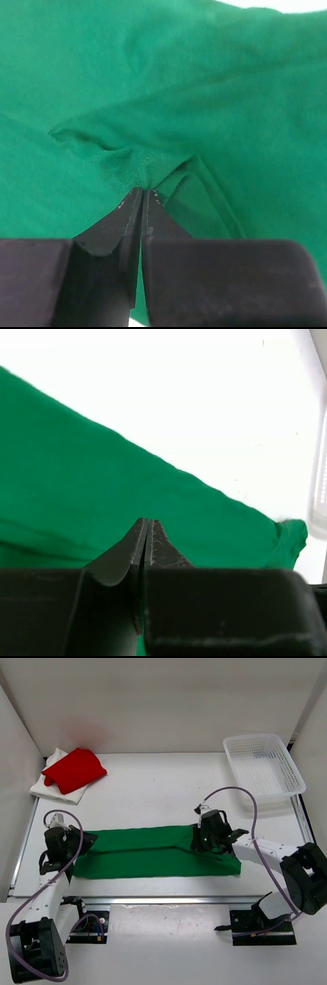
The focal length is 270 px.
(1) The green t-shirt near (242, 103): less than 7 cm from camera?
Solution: No
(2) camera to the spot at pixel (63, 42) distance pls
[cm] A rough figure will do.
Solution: 16 cm
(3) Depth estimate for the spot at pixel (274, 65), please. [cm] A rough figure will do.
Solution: 13 cm
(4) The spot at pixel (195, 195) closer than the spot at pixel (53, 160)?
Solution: Yes
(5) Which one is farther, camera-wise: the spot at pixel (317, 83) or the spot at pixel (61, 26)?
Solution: The spot at pixel (61, 26)
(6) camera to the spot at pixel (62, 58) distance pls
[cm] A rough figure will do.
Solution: 16 cm
